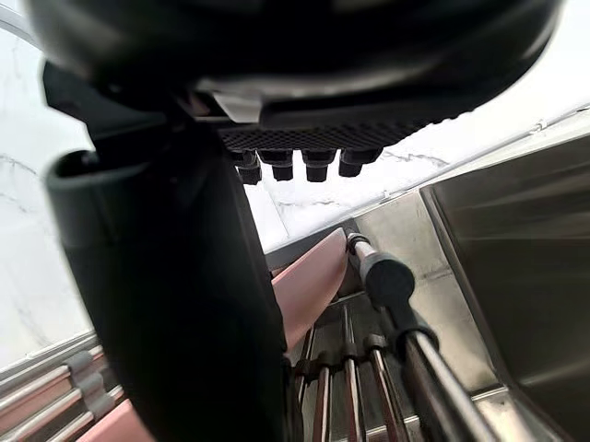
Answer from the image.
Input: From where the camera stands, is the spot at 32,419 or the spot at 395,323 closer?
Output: It looks like the spot at 395,323 is nearer.
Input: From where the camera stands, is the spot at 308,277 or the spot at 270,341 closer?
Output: It looks like the spot at 270,341 is nearer.
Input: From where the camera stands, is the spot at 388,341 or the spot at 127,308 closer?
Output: It looks like the spot at 127,308 is nearer.
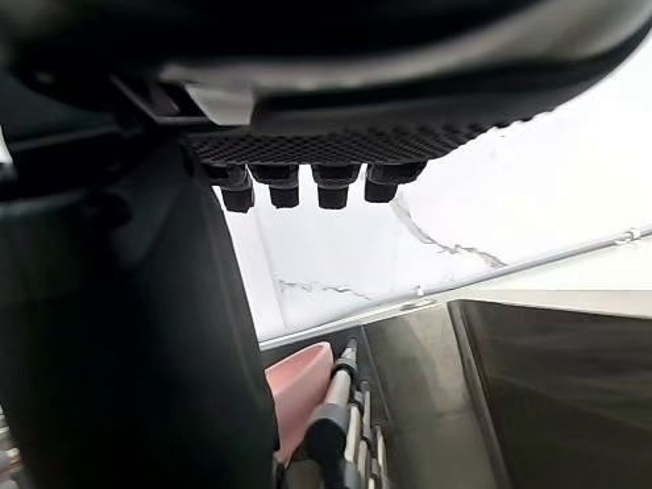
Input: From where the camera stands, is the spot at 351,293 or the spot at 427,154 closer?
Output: It looks like the spot at 427,154 is nearer.
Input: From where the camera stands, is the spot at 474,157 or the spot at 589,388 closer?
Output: It looks like the spot at 589,388 is nearer.
